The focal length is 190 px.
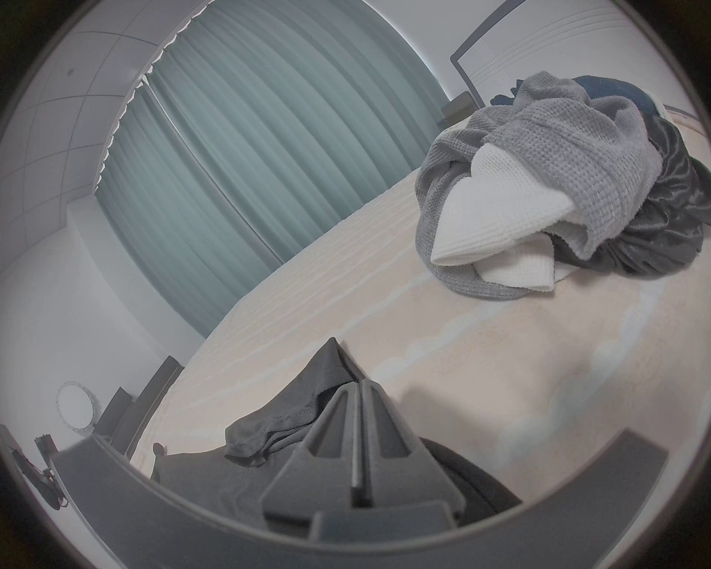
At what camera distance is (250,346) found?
13.17 inches

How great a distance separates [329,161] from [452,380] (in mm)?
1359

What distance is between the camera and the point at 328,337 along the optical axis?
0.640 ft

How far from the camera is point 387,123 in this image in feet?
3.308

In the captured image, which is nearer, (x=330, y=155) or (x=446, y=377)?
(x=446, y=377)

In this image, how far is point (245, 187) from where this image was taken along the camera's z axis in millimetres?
1185

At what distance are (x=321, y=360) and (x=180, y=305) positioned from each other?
2.583 m

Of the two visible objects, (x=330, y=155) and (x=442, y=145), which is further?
(x=330, y=155)

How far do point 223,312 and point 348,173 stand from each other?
1.793 m

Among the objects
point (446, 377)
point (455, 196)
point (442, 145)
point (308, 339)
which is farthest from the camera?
point (308, 339)

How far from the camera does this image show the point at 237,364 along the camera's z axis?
0.993ft

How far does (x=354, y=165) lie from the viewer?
3.717ft

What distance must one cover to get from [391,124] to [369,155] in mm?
265

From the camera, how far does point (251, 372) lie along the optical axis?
0.241 metres

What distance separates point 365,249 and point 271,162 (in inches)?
48.57

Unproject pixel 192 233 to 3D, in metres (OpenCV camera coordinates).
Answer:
(-1.433, -0.453, 1.344)

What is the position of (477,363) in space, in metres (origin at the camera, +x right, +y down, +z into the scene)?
(0.064, 0.041, 0.086)

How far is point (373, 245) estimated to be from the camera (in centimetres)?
33.4

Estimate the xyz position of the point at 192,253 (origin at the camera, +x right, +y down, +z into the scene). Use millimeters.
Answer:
(-1513, -289, 1441)

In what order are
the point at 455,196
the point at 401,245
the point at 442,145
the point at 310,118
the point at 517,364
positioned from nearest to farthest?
the point at 517,364
the point at 455,196
the point at 442,145
the point at 401,245
the point at 310,118

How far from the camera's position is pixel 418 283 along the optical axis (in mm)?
170

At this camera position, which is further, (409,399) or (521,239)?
(409,399)

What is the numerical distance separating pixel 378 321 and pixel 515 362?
0.360ft
